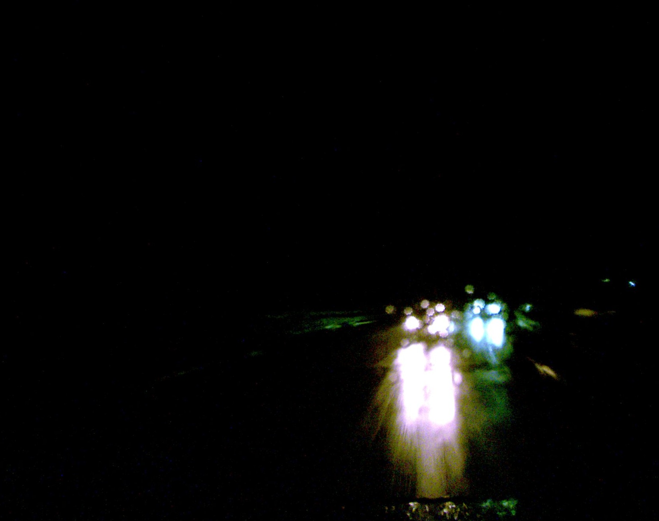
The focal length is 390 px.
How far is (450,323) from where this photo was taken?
15.9 meters

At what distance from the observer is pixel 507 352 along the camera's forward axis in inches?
429

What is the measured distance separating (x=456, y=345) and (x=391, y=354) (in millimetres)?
2992

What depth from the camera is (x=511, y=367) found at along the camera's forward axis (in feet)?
28.6

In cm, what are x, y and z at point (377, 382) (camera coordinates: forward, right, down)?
(793, 97, 255)

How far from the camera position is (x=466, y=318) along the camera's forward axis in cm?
2552

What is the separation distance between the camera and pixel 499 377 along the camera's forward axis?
775cm

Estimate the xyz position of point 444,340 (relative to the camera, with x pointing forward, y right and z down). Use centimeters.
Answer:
(1550, 473, 331)

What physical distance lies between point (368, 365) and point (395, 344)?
4104mm

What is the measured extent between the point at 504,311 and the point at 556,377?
27296mm

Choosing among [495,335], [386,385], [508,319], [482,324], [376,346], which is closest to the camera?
[386,385]

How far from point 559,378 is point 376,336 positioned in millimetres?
11650

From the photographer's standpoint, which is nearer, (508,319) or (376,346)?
(376,346)

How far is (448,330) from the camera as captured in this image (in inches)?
617

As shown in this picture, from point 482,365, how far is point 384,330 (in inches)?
481

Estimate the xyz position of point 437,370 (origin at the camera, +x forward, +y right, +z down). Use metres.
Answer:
(9.03, 2.59, 2.66)

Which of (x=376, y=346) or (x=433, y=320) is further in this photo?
(x=433, y=320)

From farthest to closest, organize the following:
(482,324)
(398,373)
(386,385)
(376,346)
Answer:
1. (482,324)
2. (376,346)
3. (398,373)
4. (386,385)

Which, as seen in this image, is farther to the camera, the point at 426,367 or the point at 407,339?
the point at 407,339

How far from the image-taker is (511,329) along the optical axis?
682 inches

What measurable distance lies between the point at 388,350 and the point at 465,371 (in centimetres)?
444

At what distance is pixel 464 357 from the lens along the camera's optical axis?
10.6 m

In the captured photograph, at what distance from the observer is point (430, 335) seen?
16714mm
